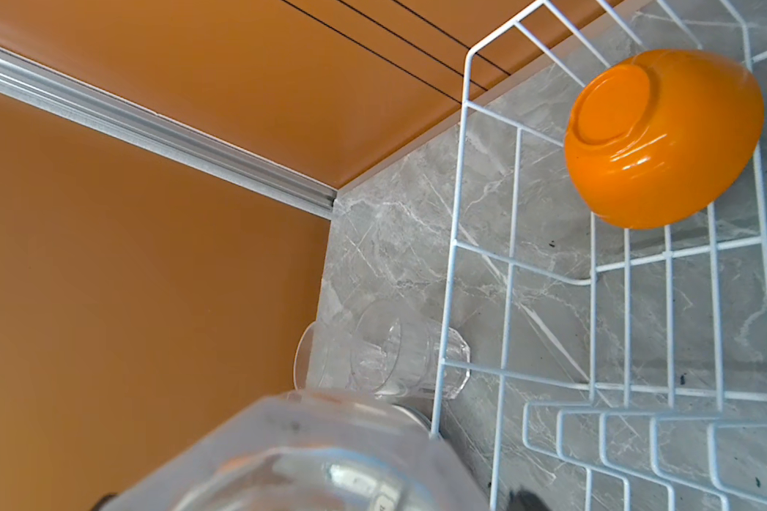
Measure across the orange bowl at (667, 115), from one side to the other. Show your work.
True span ≈ 9.7 cm
Edge pixels: (629, 59), (703, 207)
Apparent span = √((703 − 629)² + (207 − 59)²) = 165 px
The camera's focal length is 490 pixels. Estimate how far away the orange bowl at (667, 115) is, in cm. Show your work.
Distance = focal length × true span ÷ apparent span = 490 × 9.7 ÷ 165 = 28.8 cm
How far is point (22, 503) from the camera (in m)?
0.619
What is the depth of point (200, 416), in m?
0.736
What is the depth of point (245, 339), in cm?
79.2
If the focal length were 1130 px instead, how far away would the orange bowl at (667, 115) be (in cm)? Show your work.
Distance = focal length × true span ÷ apparent span = 1130 × 9.7 ÷ 165 = 66.4 cm
